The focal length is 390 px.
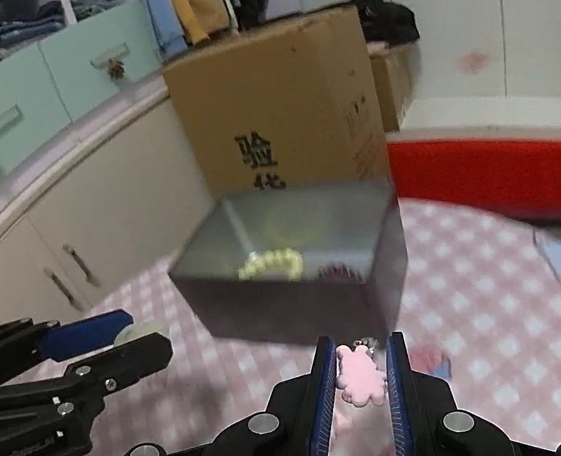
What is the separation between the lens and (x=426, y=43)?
4.162ft

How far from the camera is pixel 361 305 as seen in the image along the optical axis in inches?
8.12

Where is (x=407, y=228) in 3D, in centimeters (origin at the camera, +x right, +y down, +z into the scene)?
(10.7, 0.0, 31.6)

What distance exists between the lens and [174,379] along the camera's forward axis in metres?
0.273

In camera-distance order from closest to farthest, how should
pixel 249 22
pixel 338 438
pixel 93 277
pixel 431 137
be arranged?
pixel 338 438 < pixel 93 277 < pixel 431 137 < pixel 249 22

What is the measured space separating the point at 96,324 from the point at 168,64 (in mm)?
1099

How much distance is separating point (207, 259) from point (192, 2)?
3.369ft

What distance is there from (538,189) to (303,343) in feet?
3.806

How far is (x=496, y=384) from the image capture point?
0.594 ft

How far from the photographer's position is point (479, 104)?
122.3 cm

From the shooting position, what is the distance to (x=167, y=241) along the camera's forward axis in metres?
1.041

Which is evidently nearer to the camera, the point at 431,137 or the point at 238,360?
the point at 238,360

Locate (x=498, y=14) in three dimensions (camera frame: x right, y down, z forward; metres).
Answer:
(0.724, -0.787, 1.067)

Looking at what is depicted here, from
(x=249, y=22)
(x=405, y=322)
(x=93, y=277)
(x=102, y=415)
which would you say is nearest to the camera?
(x=405, y=322)

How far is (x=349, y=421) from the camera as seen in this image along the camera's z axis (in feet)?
0.654

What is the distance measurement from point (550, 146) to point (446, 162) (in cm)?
34.6

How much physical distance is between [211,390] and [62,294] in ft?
2.191

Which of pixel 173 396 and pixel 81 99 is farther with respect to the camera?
pixel 81 99

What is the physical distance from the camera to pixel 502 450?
5.3 centimetres

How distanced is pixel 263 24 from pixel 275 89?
2.293 ft

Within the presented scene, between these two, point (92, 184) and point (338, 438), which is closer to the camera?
point (338, 438)

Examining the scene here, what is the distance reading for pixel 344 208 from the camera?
28.5cm

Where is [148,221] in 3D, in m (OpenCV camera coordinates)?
(-0.350, -0.021, 0.984)
